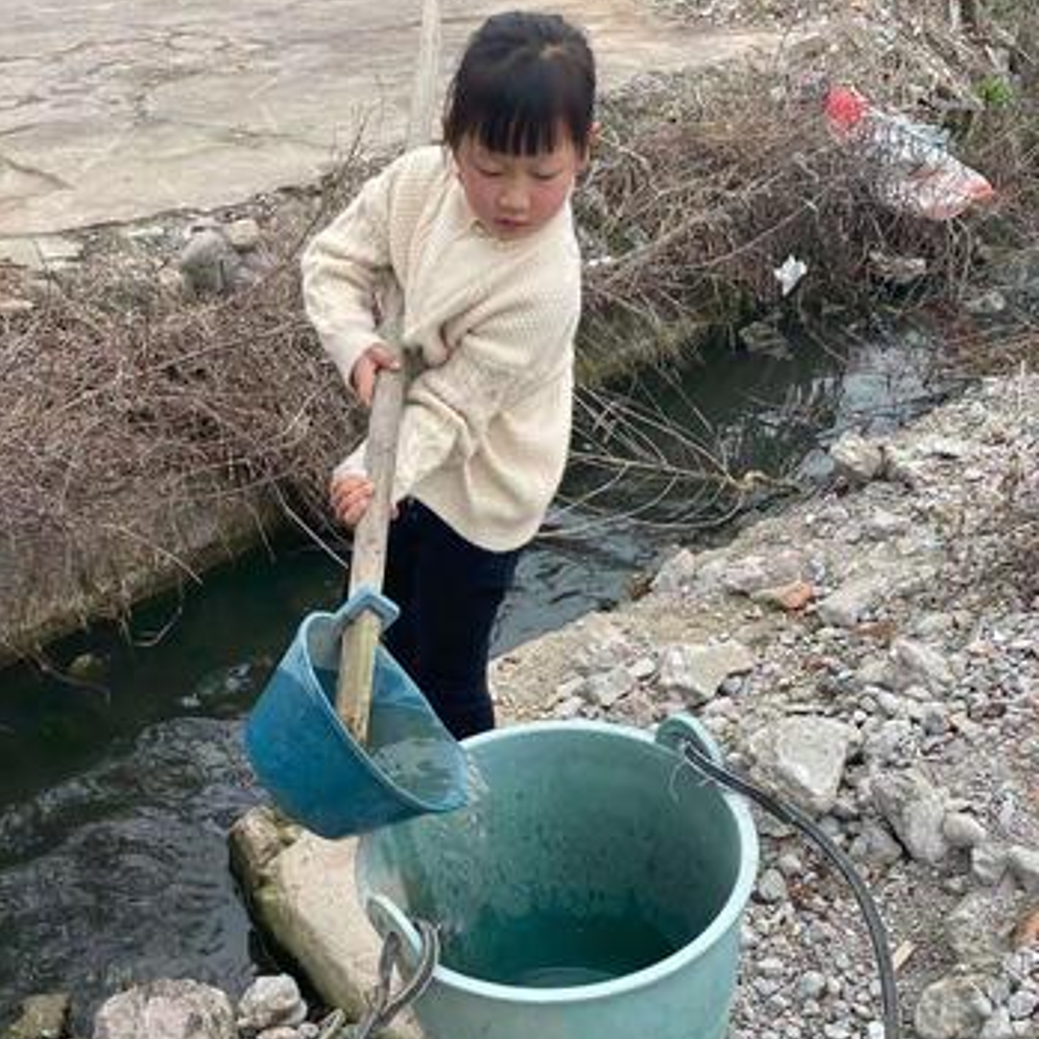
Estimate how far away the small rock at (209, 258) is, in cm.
443.8
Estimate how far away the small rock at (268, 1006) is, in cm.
282.0
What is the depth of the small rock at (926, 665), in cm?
309.2
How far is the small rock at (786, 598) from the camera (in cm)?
368.9
